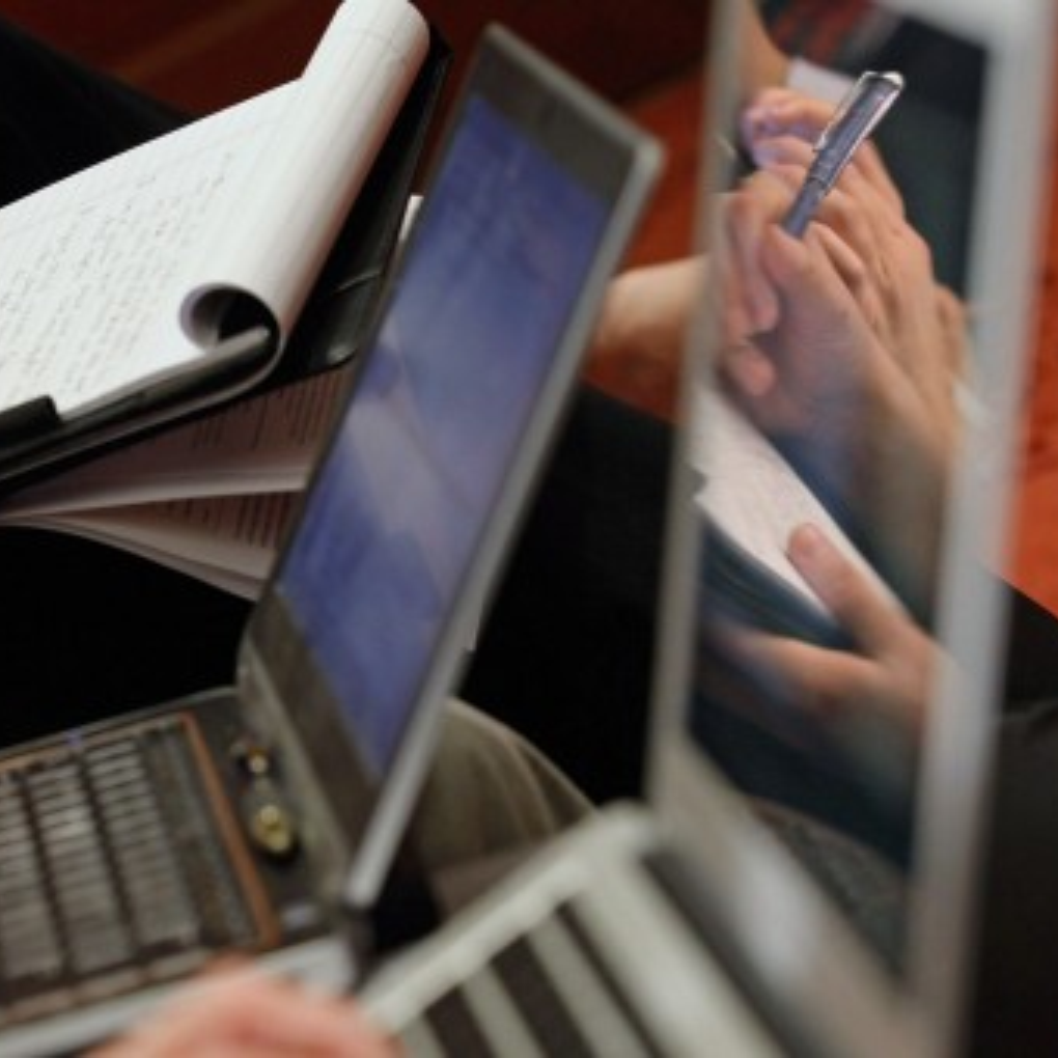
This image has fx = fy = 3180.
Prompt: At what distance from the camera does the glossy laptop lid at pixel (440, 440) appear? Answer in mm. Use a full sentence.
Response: Along the camera's viewing axis, the glossy laptop lid at pixel (440, 440) is 845 millimeters out.

